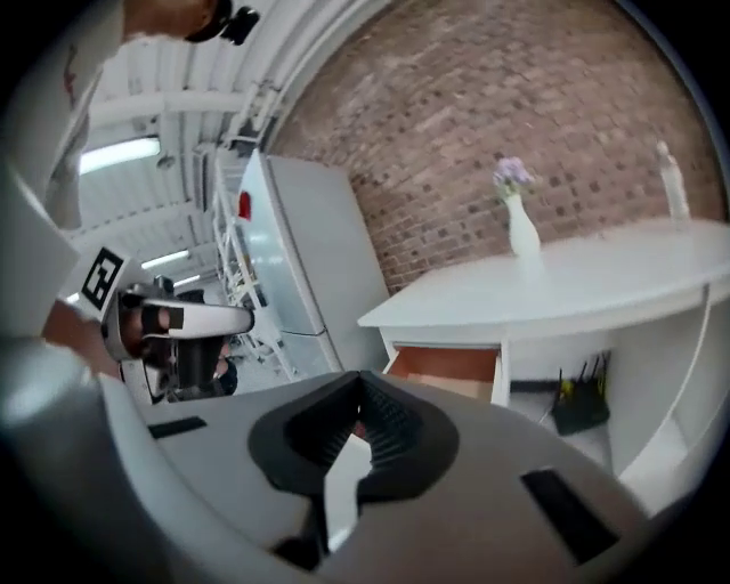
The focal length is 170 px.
Prompt: I'm wondering how far point (331,321) is from point (309,298).
(A) 13.8 cm
(B) 36.7 cm
(C) 22.5 cm
(D) 59.9 cm
Response: (A)

Prompt: Which of the two, point (497,226) or point (315,187), is further from the camera?
(A) point (315,187)
(B) point (497,226)
Response: (A)

Prompt: From this vantage point, how far off is point (295,261)?
(A) 126.9 cm
(B) 64.7 cm
(C) 16.8 cm
(D) 33.0 cm
Response: (B)

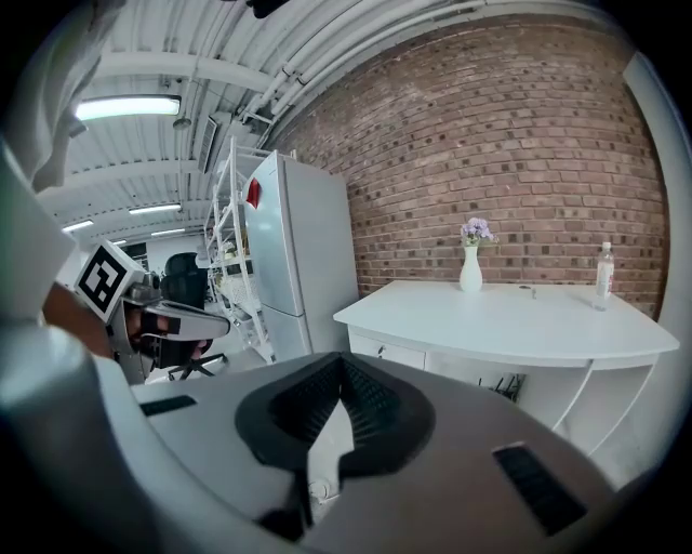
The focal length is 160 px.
Prompt: I'm wondering how far point (226,228) is from point (421,209).
(A) 198.1 cm
(B) 412.1 cm
(C) 95.2 cm
Response: (A)

Prompt: Which of the two, point (414,152) or point (226,228), is further from the camera?
(A) point (414,152)
(B) point (226,228)
Response: (B)

Prompt: From this vantage point, how far off is point (224,264)?
(A) 89.8 cm
(B) 50.0 cm
(C) 161.2 cm
Response: (C)

